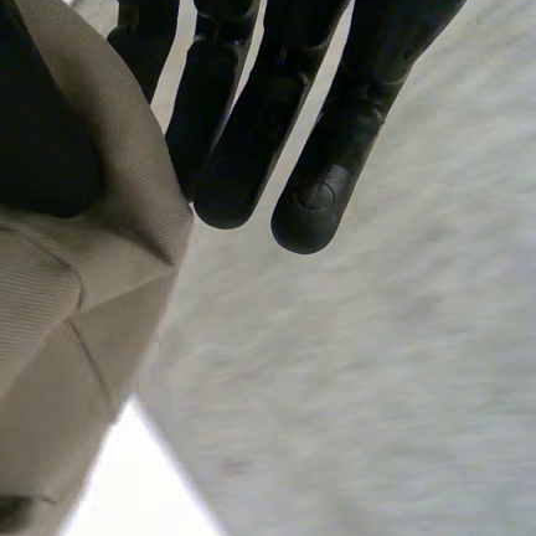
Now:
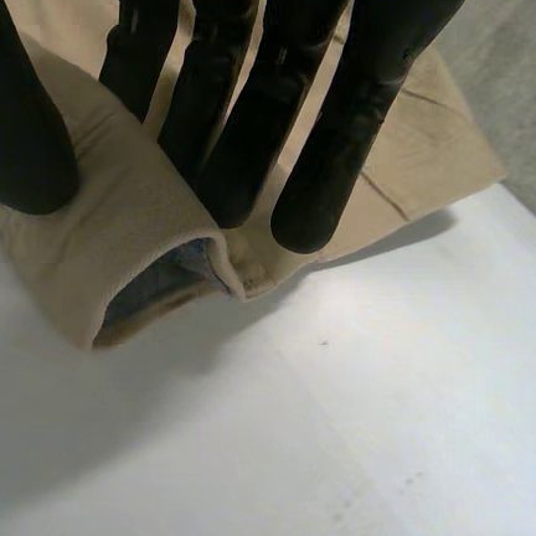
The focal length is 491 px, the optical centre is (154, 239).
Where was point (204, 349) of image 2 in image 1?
out of view
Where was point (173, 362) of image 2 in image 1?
out of view
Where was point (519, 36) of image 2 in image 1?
[180, 339]
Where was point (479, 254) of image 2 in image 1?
out of view
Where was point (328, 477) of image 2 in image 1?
out of view
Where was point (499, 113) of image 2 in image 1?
[169, 395]
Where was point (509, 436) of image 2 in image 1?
out of view
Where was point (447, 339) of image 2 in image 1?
out of view
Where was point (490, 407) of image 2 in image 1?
out of view
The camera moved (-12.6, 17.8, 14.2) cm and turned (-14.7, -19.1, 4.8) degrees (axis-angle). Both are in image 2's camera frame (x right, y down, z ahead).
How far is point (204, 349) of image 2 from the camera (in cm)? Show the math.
In image 1: out of view, so can't triangulate
Depth by eye ≈ 14.8 cm
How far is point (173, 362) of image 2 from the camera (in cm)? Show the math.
In image 1: out of view, so can't triangulate
Depth by eye ≈ 13.8 cm
